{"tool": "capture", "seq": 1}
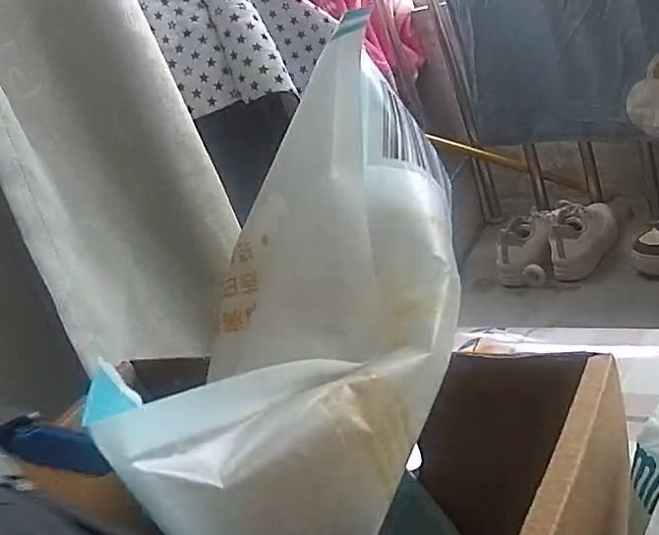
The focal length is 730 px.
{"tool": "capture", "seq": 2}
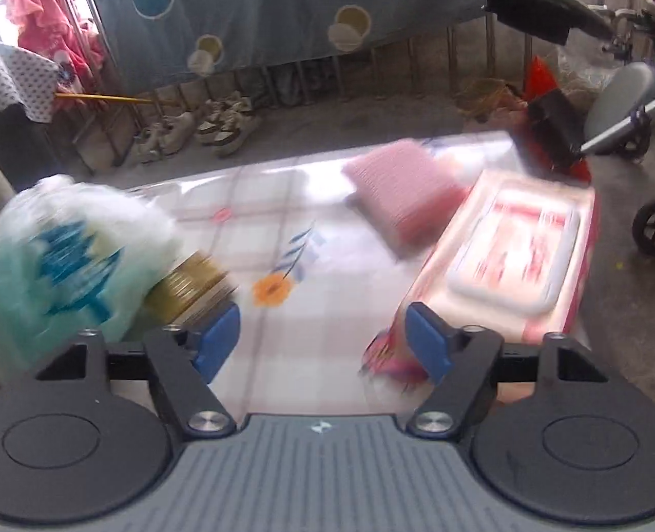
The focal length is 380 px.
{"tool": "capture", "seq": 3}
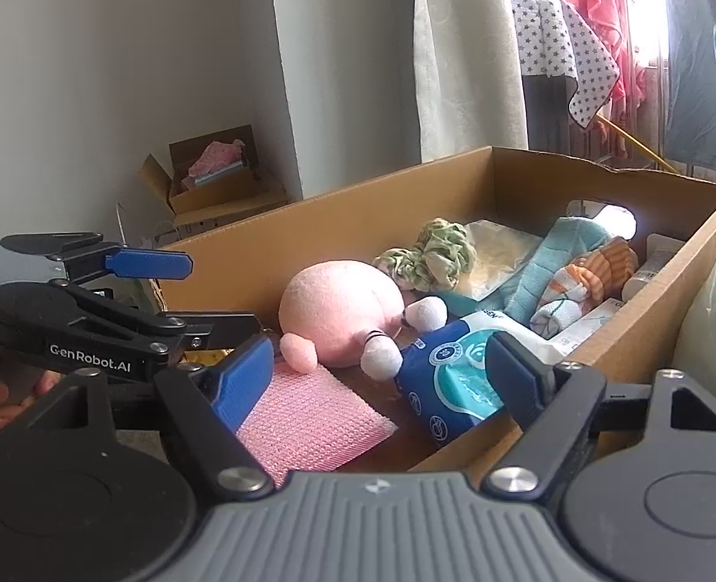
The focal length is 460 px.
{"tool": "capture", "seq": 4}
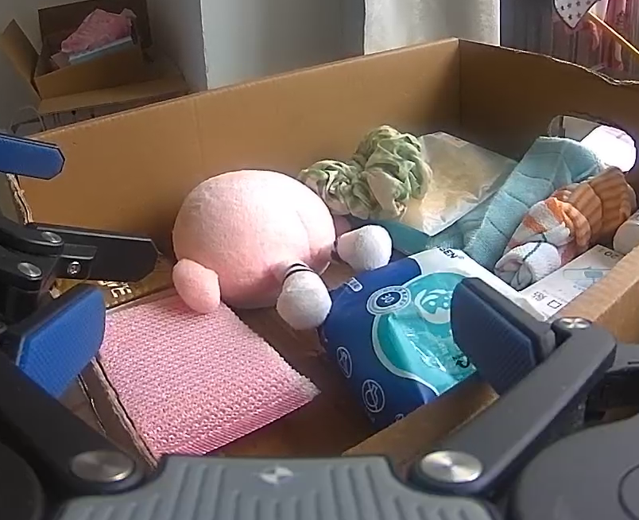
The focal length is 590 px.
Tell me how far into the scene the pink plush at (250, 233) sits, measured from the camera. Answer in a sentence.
Relative to the camera, the pink plush at (250, 233) sits at a depth of 0.36 meters.
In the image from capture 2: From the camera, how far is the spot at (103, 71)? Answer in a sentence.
The photo places the spot at (103, 71) at a depth of 1.54 meters.
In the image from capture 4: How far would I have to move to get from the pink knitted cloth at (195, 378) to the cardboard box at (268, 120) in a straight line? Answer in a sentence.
Measured in 3D, the distance from the pink knitted cloth at (195, 378) to the cardboard box at (268, 120) is 0.20 meters.
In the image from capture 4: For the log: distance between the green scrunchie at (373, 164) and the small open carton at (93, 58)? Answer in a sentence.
The green scrunchie at (373, 164) and the small open carton at (93, 58) are 0.79 meters apart.
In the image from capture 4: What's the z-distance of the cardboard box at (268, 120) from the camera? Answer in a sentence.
Measured from the camera, the cardboard box at (268, 120) is 0.41 meters away.
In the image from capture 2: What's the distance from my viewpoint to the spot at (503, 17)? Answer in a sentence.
The camera is separated from the spot at (503, 17) by 0.68 meters.
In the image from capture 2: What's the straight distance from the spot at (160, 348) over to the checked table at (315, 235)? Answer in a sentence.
Taking depth into account, the spot at (160, 348) and the checked table at (315, 235) are 0.30 meters apart.
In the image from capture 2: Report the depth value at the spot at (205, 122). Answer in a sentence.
The camera depth at the spot at (205, 122) is 1.43 meters.
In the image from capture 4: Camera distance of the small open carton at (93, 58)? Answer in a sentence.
The distance from the camera to the small open carton at (93, 58) is 0.99 meters.
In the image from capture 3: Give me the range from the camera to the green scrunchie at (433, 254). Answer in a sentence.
The photo places the green scrunchie at (433, 254) at a depth of 0.41 meters.
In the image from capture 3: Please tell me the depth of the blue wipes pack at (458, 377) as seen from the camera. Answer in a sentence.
The depth of the blue wipes pack at (458, 377) is 0.26 meters.
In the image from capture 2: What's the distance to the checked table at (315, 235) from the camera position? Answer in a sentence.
In camera coordinates, the checked table at (315, 235) has a depth of 0.38 meters.
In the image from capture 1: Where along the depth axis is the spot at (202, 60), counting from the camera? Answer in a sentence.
The camera is separated from the spot at (202, 60) by 1.13 meters.
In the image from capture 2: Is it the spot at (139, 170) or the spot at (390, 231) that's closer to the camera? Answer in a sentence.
The nearer to the camera, of the spot at (139, 170) and the spot at (390, 231), is the spot at (390, 231).
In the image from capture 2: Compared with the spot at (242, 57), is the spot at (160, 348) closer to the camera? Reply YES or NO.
YES.
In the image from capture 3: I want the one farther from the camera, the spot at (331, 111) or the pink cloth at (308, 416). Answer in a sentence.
Of the spot at (331, 111) and the pink cloth at (308, 416), the more distant from the viewpoint is the spot at (331, 111).
